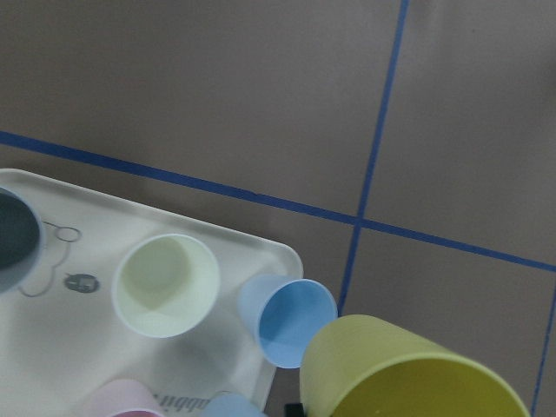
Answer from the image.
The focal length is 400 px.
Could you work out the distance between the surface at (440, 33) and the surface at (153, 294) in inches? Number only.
18.2
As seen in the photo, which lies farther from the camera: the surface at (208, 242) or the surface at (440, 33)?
surface at (440, 33)
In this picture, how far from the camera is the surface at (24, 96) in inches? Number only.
12.8
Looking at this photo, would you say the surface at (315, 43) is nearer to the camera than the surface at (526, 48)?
yes
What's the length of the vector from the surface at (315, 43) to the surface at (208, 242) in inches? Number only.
9.6
